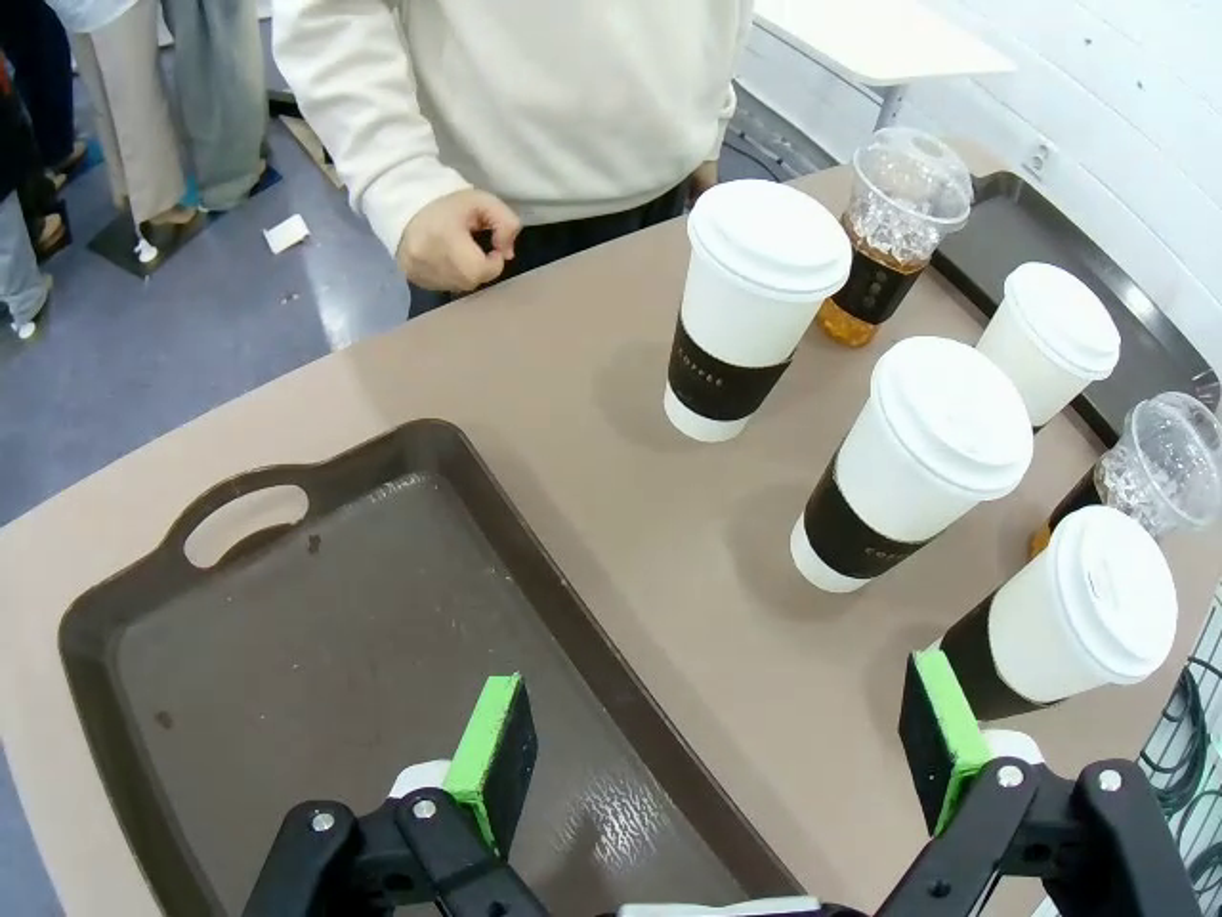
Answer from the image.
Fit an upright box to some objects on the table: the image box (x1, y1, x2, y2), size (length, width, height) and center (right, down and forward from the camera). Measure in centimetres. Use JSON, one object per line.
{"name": "white paper coffee cup", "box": [790, 336, 1033, 592], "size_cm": [8.1, 7.3, 16.9], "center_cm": [14.8, 1.8, 35.8]}
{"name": "white paper coffee cup", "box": [663, 180, 852, 441], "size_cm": [8.0, 7.4, 16.7], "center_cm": [7.5, -7.5, 40.6]}

